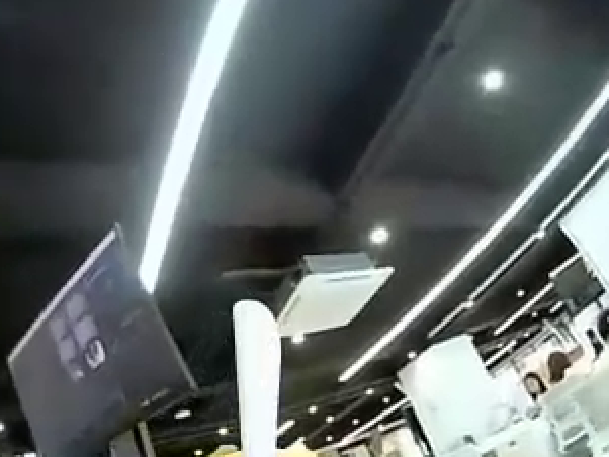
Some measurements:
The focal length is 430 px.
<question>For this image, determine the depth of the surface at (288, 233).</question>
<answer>3.32 meters</answer>
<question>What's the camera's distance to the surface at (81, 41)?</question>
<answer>1.72 meters</answer>
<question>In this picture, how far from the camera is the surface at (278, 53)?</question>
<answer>2.23 meters</answer>
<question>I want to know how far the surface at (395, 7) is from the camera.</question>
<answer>2.23 meters</answer>
